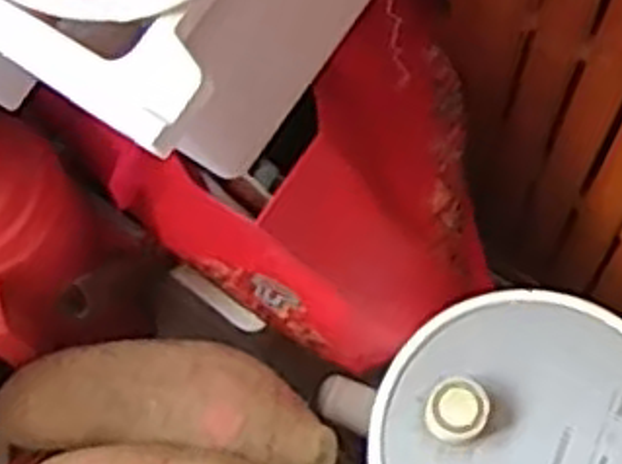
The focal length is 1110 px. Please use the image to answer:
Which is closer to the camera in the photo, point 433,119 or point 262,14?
point 262,14

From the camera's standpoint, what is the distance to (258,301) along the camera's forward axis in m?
0.785

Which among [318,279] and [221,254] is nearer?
[318,279]

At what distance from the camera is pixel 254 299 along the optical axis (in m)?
0.785

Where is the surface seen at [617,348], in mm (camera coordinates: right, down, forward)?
(187, 71, 675)

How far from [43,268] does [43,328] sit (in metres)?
0.050

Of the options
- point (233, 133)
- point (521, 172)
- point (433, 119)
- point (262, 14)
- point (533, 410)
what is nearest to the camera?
point (262, 14)

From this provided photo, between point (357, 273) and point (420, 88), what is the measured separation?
136 mm

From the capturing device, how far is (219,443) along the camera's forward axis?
0.734 metres

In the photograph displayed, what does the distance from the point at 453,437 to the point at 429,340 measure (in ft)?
0.206

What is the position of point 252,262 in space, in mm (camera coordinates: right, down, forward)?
(-40, 21, 767)

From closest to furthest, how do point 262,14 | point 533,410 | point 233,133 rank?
point 262,14 → point 233,133 → point 533,410

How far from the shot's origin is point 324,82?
60.8 cm

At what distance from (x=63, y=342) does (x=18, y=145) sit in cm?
15.8

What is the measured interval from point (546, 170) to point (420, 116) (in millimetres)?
126

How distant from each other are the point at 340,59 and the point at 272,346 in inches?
16.50

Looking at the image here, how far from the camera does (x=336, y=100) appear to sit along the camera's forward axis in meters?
0.620

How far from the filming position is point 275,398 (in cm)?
74.2

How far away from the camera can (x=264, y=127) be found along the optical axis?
576mm

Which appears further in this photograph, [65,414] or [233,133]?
[65,414]

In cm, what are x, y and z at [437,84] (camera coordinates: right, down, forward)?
(8.6, -10.0, 74.9)

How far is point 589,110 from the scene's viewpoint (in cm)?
70.1

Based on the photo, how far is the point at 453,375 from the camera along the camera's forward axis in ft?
2.220
